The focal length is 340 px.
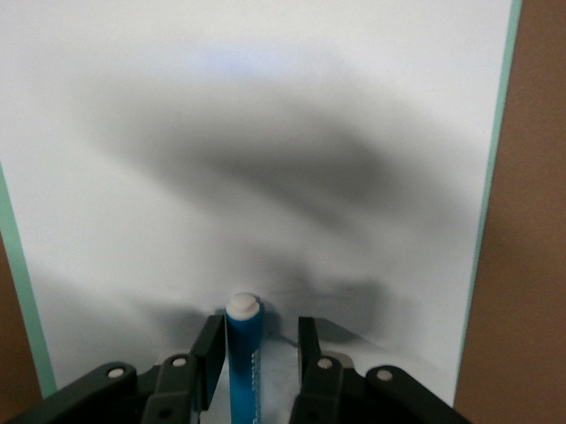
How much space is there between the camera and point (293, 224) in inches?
5.93

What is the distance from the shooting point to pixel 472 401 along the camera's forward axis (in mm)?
171

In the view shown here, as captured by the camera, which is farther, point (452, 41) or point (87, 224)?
point (87, 224)

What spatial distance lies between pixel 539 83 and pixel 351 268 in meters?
0.10

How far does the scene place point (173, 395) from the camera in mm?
96

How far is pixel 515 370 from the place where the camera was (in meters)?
0.16

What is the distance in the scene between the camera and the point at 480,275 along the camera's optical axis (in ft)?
0.50

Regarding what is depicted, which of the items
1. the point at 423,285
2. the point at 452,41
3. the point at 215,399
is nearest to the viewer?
the point at 452,41

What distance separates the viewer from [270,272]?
158 millimetres

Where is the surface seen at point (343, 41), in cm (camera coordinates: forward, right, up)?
(12.9, 2.2, 6.6)

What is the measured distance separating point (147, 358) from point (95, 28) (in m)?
0.15

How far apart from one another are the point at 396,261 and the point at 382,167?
4.3 cm

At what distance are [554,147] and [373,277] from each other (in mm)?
89

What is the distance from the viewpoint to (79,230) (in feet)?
0.53

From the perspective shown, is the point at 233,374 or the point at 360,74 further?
the point at 233,374

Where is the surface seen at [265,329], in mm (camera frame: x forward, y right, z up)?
(167, -9, -57)

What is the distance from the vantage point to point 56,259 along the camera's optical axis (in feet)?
0.55

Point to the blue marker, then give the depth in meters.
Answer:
(244, 352), 0.158 meters
